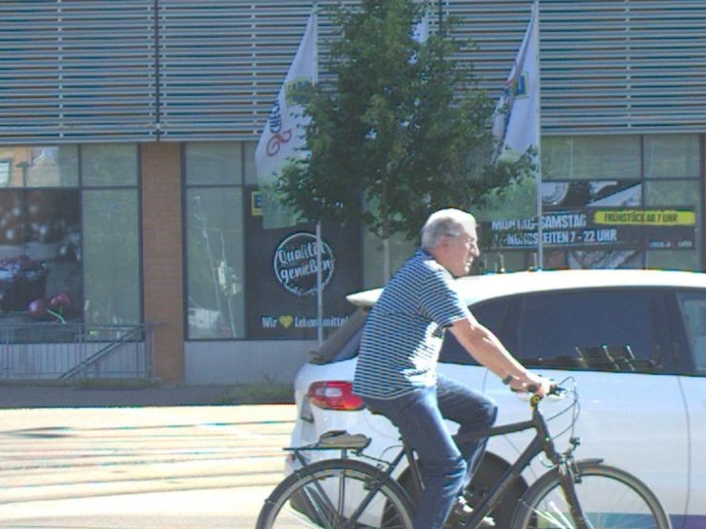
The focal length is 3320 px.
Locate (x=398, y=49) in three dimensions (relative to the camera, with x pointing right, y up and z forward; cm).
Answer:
(73, 343, 5350)

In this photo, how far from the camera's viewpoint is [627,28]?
62.8 metres

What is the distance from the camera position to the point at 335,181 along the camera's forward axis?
2158 inches

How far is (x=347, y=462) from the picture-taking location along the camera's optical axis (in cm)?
1440

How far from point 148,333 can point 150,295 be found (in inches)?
28.0

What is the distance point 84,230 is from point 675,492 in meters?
47.6

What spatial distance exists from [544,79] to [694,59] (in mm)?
3297

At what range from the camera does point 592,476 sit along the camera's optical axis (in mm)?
14449

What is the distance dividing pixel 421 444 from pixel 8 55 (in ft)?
162

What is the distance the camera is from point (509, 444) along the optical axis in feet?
47.2

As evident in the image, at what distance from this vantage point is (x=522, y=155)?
201 feet

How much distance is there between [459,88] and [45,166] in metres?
12.2

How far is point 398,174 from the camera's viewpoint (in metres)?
54.3

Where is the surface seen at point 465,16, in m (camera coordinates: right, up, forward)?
(2.12, 4.63, 62.79)

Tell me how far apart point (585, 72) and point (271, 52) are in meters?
5.93

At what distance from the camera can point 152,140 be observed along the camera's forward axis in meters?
63.4

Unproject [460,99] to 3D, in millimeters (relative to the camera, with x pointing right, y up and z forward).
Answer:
(1759, 2686, 54609)

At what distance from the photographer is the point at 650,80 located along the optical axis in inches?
2467
